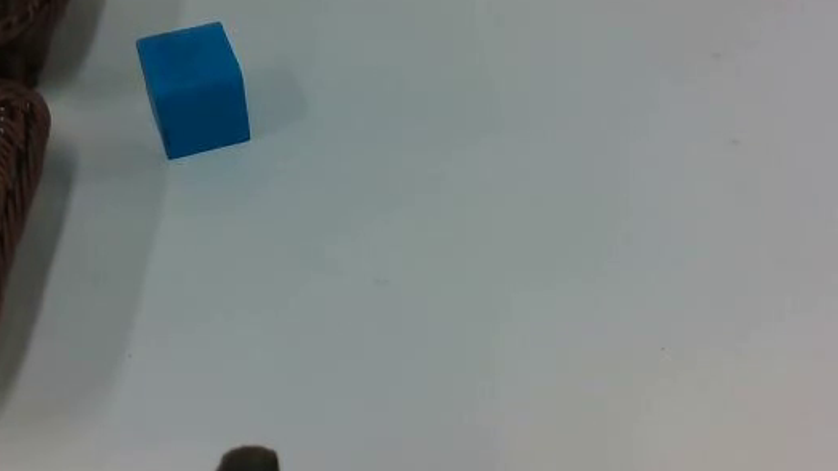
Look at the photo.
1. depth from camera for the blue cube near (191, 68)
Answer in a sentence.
By my estimate, the blue cube near (191, 68) is 52.2 cm from the camera.
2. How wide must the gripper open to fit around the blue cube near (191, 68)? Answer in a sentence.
To fit around the blue cube near (191, 68), the fingers should spread 4.9 cm.
